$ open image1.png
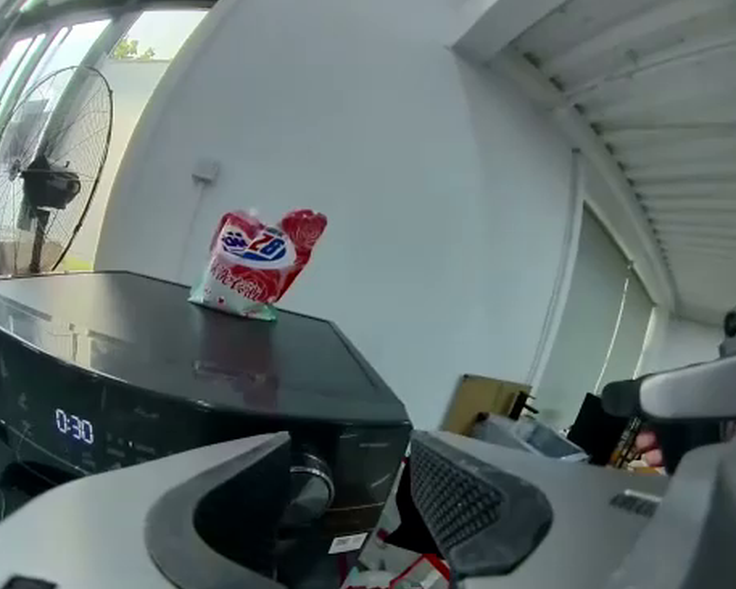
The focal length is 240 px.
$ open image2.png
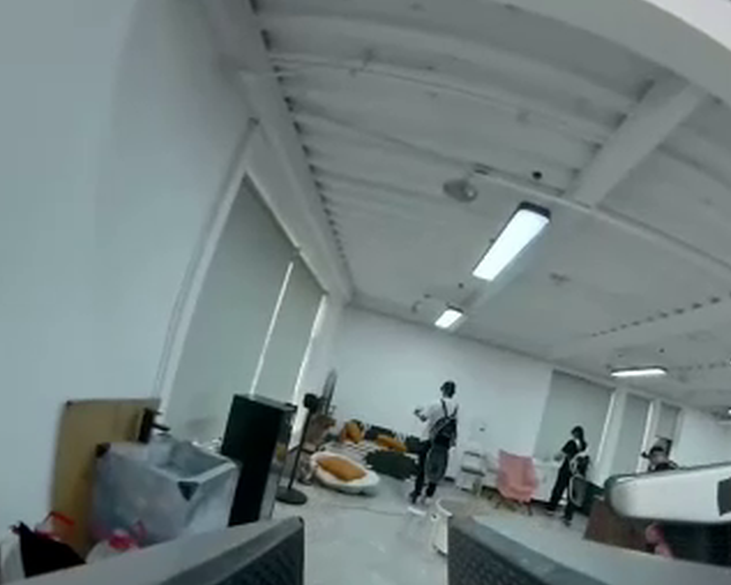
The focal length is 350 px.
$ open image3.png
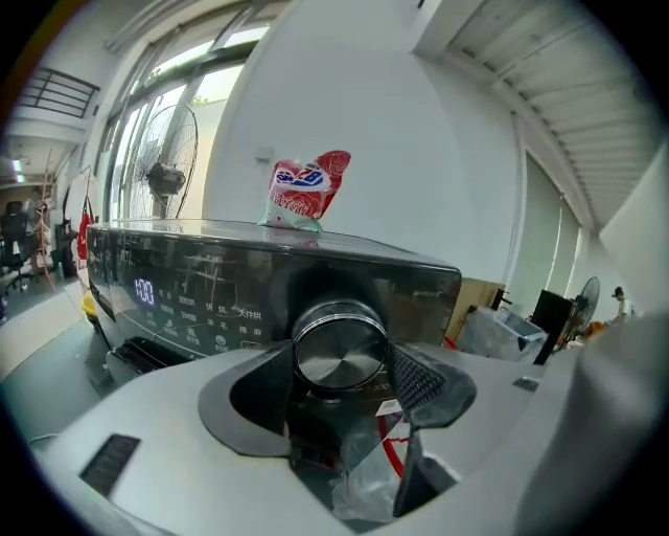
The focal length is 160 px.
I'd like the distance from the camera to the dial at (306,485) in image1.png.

About 5.6in.

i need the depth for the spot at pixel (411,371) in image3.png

Estimated at 3.2in.

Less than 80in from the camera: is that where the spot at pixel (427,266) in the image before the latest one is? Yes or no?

No

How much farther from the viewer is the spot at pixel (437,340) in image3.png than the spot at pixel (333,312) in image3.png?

Just about 1.4in.

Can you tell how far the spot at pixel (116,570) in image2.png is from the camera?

Maybe 2.3in.

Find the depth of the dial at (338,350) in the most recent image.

4.1in.

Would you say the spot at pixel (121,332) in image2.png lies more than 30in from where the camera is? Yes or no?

Yes

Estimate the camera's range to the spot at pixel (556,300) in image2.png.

146.9in from the camera.

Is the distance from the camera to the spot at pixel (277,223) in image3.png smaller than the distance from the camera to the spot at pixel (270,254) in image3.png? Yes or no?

No

